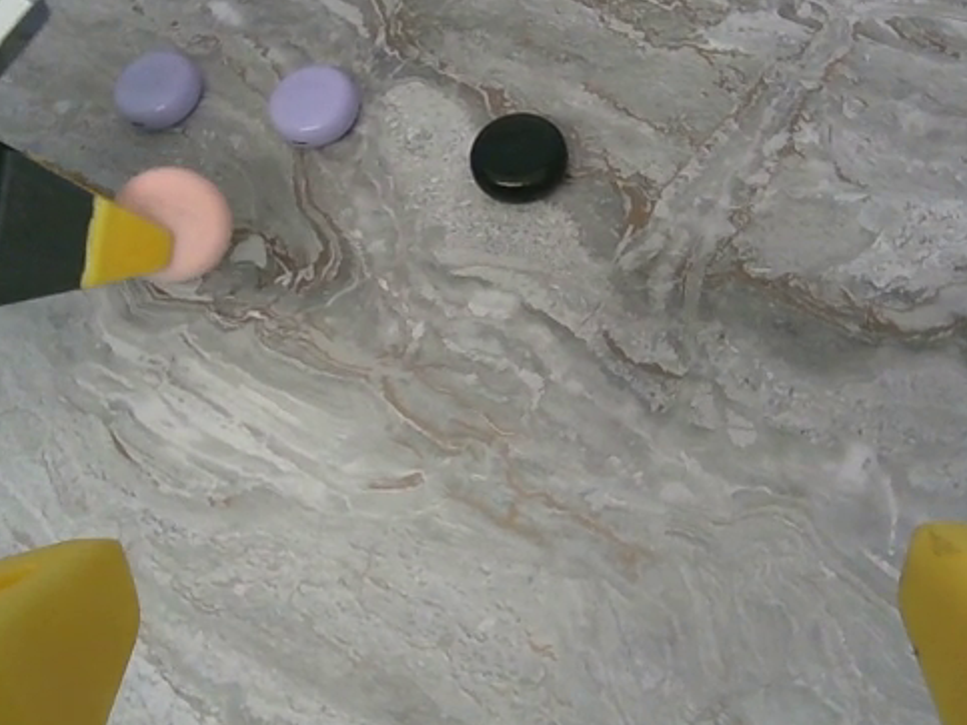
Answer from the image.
tool tip to the lilac disc at pixel (313, 107): 37 cm
tool tip to the pink disc at pixel (179, 201): 28 cm
tool tip to the black disc at pixel (517, 151): 31 cm
